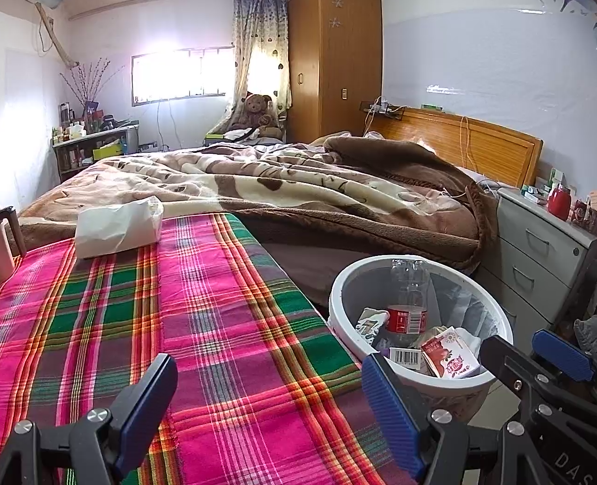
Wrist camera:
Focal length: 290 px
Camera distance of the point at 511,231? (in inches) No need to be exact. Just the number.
31
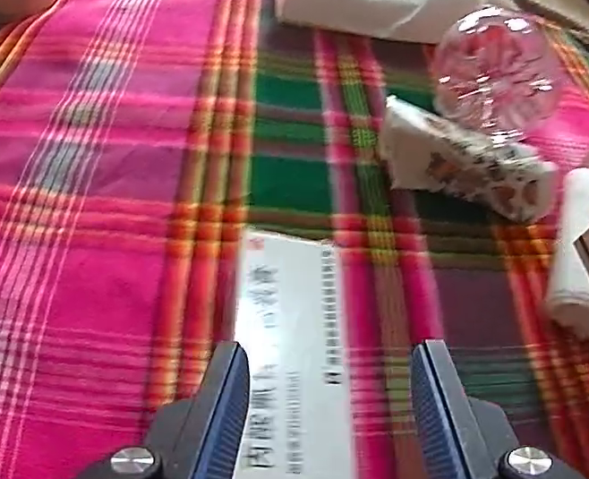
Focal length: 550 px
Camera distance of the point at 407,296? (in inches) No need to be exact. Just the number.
8
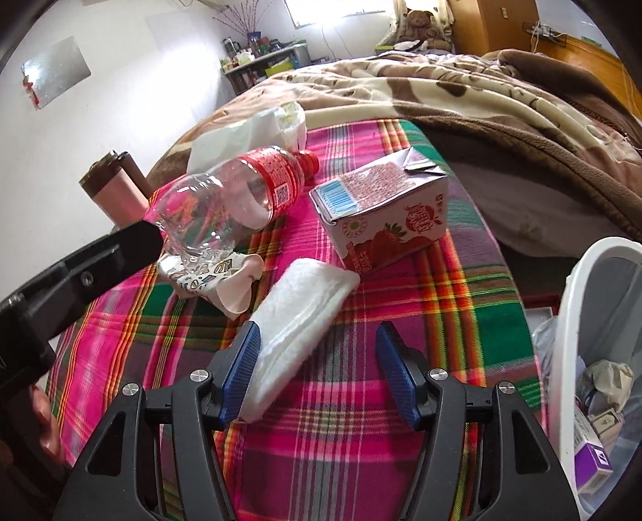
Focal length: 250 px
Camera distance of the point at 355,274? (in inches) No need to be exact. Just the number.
5
